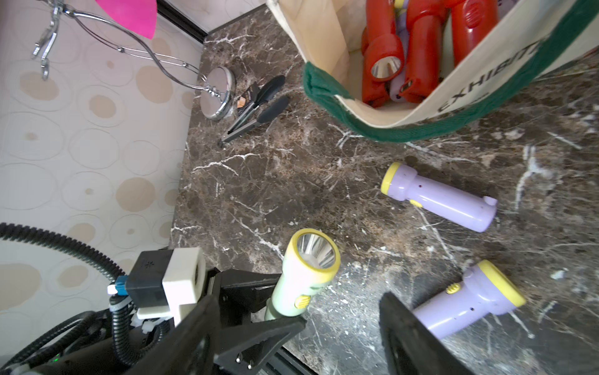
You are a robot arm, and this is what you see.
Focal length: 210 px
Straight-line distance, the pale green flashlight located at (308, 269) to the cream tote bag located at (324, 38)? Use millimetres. 248
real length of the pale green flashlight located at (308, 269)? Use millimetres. 78
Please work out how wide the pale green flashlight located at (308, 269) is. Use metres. 0.037
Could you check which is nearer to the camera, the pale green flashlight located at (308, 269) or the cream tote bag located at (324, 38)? pale green flashlight
